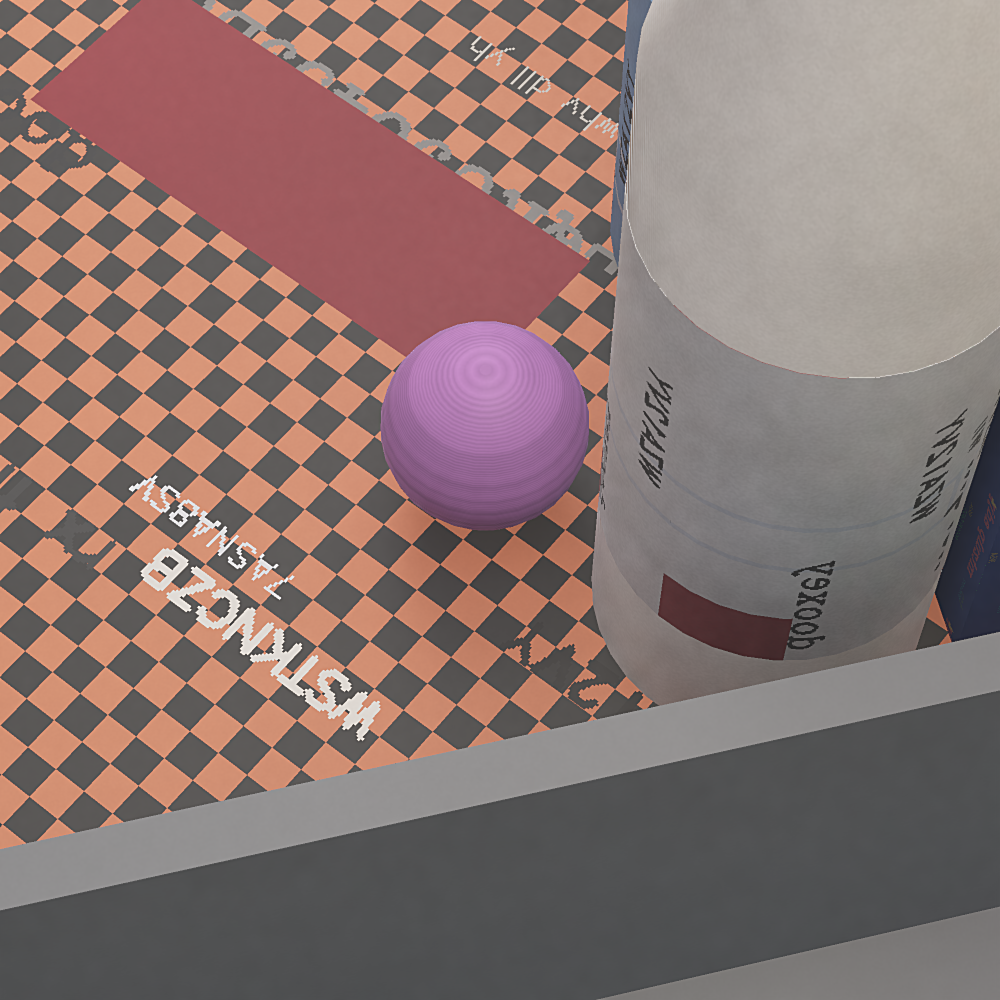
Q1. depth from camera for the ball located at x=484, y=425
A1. 579 millimetres or so.

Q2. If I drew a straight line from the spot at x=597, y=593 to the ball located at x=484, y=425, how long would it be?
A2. About 48 millimetres apart.

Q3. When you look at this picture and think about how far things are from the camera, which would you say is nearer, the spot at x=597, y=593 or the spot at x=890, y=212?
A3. The spot at x=890, y=212, it seems.

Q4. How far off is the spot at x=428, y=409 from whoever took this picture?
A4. It's roughly 583 millimetres from the lens.

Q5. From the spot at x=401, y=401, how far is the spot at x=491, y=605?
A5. It comes to 53 millimetres.

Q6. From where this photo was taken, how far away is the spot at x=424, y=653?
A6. It's about 601 millimetres away.

